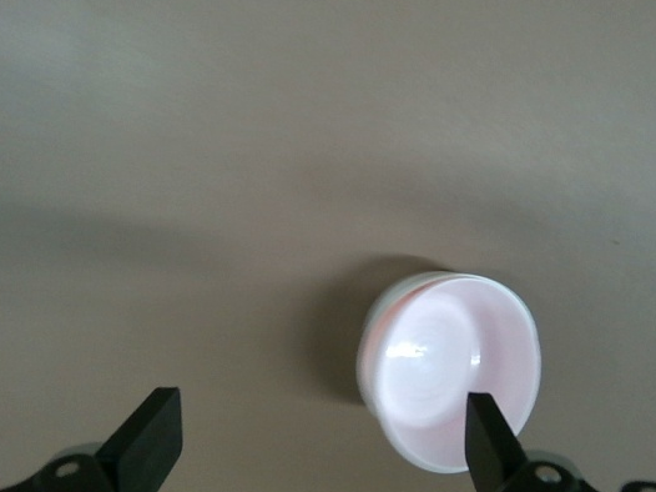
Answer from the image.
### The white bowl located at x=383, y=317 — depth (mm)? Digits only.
318

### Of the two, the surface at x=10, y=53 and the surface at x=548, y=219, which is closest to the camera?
surface at x=10, y=53

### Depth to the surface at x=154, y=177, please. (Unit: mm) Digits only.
316

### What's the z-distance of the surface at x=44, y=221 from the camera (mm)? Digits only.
316

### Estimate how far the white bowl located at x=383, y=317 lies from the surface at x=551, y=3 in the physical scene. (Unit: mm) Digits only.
239

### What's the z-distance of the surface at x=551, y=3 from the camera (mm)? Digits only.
311

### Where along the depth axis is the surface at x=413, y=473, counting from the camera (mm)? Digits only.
382

